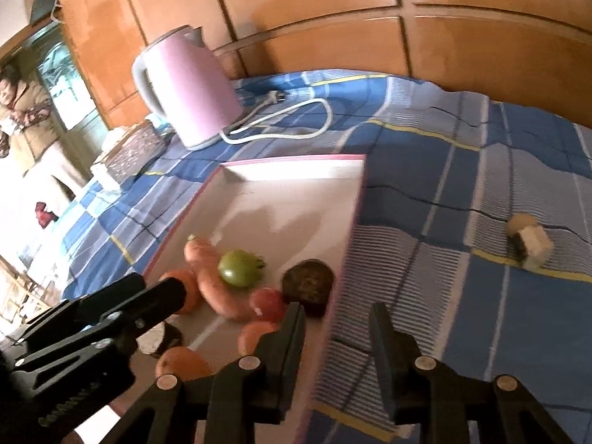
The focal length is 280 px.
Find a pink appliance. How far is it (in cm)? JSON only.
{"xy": [181, 82], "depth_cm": 37.5}
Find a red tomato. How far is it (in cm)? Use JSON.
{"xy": [266, 301], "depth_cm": 18.4}
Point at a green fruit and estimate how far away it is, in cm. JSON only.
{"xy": [238, 267], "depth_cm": 20.7}
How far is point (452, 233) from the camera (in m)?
0.225
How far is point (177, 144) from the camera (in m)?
0.552
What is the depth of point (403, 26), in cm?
35.0
